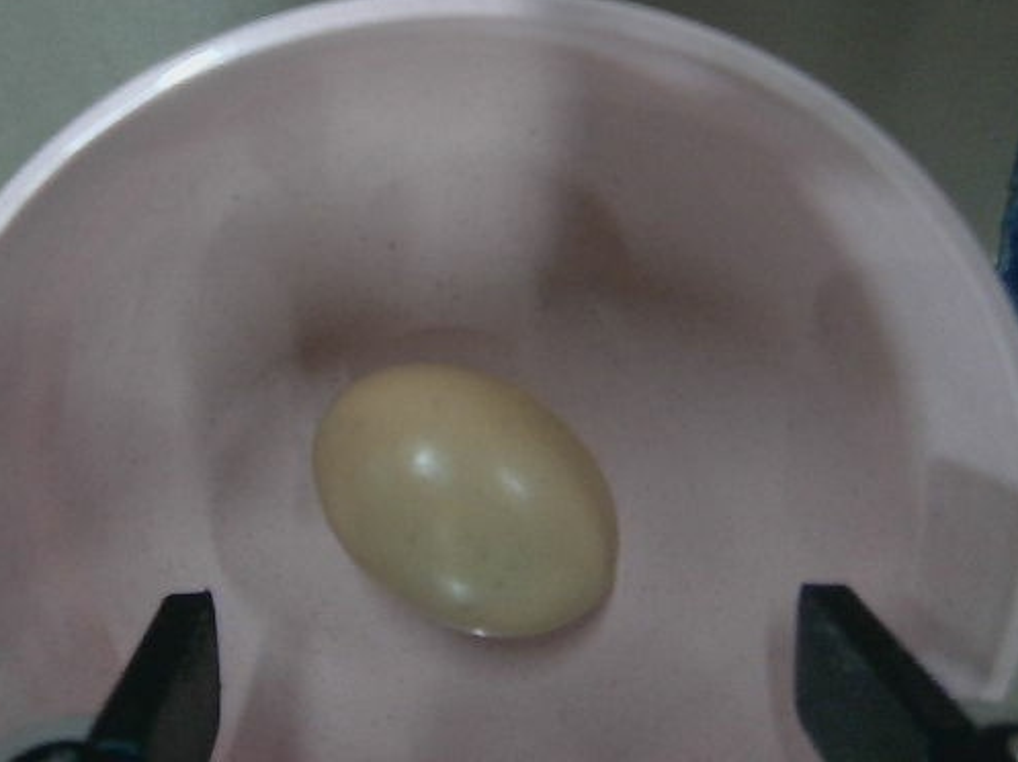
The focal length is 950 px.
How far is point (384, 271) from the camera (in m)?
0.179
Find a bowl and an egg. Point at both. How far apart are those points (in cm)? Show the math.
Bowl: at (576, 197), depth ≈ 16.8 cm
Egg: at (463, 494), depth ≈ 15.7 cm
Difference across the image ≈ 5.4 cm
Depth difference = 16.8 − 15.7 = 1.1 cm
Total distance = √(difference across the image² + depth difference²) = √(5.4² + 1.1²) = 5.5 cm
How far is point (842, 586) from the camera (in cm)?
14.2
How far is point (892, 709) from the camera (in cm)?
11.5
